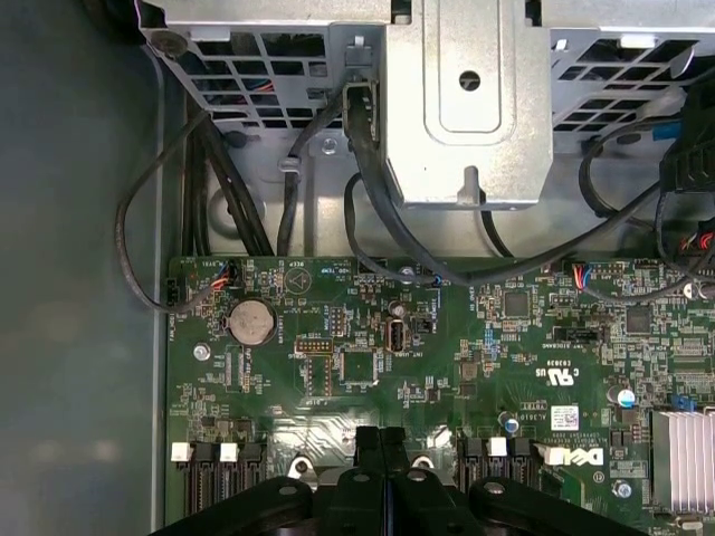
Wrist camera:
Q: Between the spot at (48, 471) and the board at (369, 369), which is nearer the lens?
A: The spot at (48, 471)
